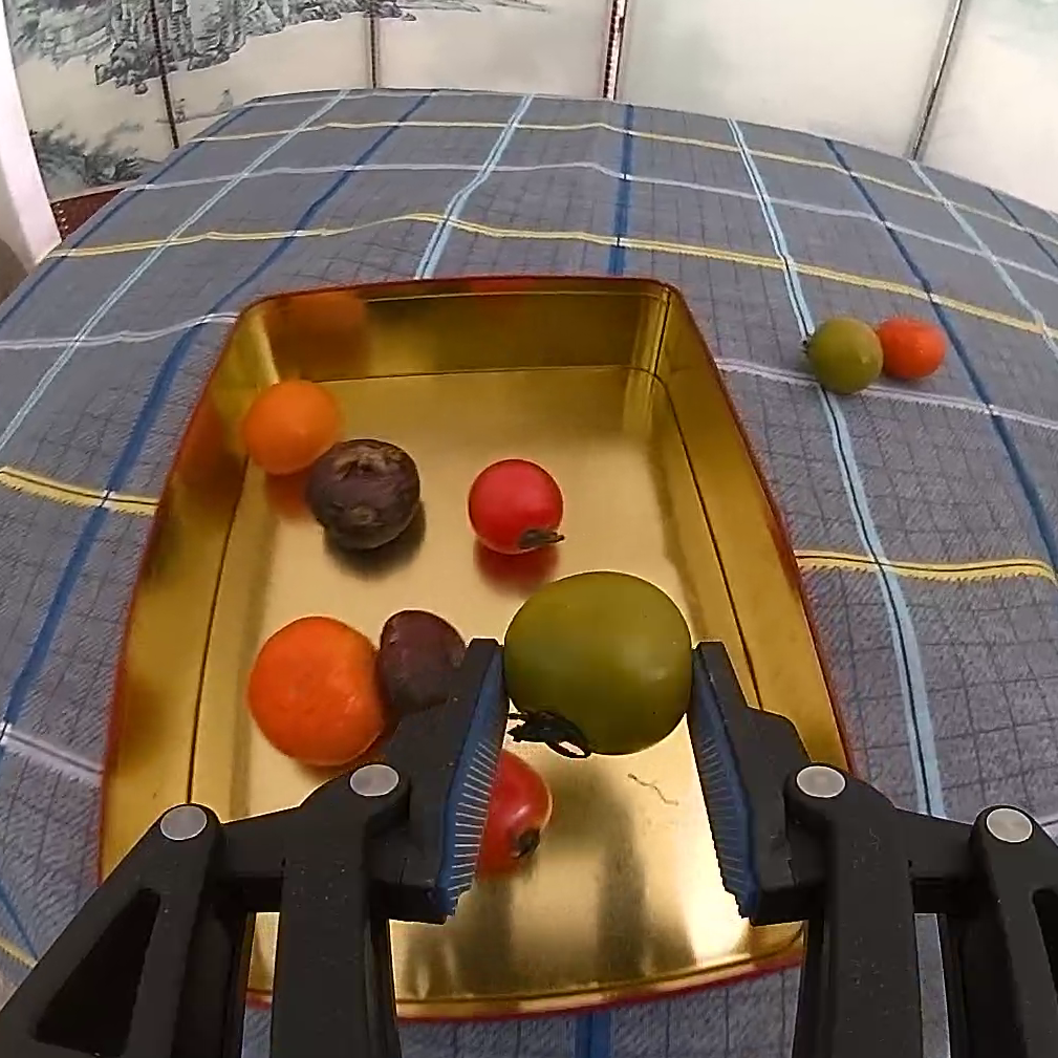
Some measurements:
1. To place the green fruit near (599, 648) at the orange near (314, 690), which direction across the image would it travel, left or right?
(1) left
(2) right
1
2. If the green fruit near (599, 648) had to go to where the gold tin tray near (592, 379) is, what would the move be in the camera's left/right, up/down and forward/back directions?
(1) left by 0 in, down by 3 in and forward by 7 in
(2) left by 0 in, up by 3 in and forward by 7 in
2
3. Does sliding the orange near (314, 690) across to the gold tin tray near (592, 379) bring it closer to the camera or take it farther from the camera?
(1) farther
(2) closer
1
4. Image-space vertical direction of the gold tin tray near (592, 379) relative to the orange near (314, 690): up or down?
(1) up
(2) down
1
5. is the green fruit near (599, 648) too wide for a gripper opening of 0.7 in?
(1) Yes
(2) No
1
